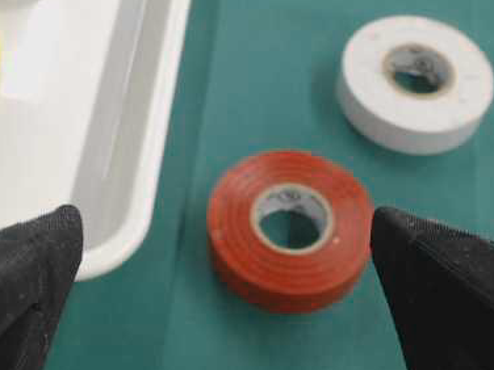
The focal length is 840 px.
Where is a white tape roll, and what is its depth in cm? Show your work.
Pixel: (415, 83)
Edges: (344, 50), (481, 118)
Apparent span = sqrt((481 - 344)^2 + (118 - 50)^2) = 153 px
Physical span ≈ 7.4 cm
Depth = focal length * physical span / apparent span = 840 * 7.4 / 153 = 40.6 cm
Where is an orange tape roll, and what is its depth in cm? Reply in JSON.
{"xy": [287, 280], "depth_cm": 34.5}
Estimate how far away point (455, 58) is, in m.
0.421
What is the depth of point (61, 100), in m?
0.410
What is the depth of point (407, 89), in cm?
43.1
